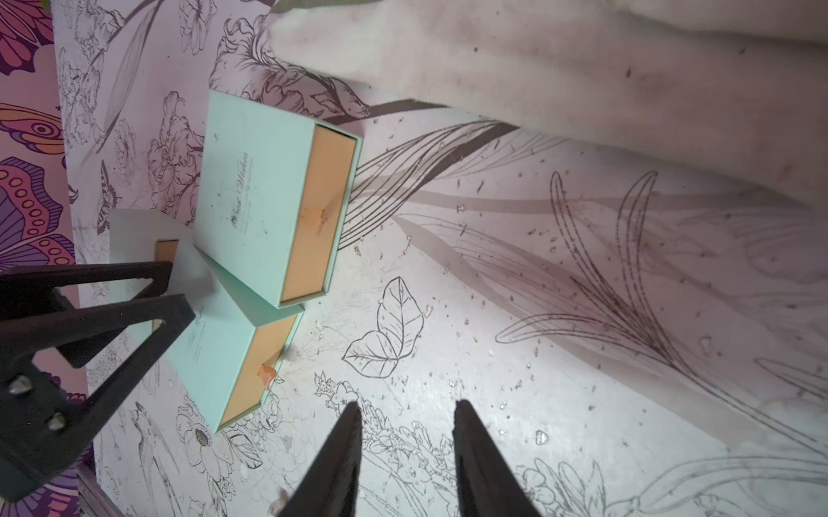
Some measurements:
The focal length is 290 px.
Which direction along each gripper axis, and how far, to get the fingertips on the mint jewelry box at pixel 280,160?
6.4 cm to the left, 6.2 cm up, 8.5 cm forward
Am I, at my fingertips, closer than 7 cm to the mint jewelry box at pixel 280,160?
no
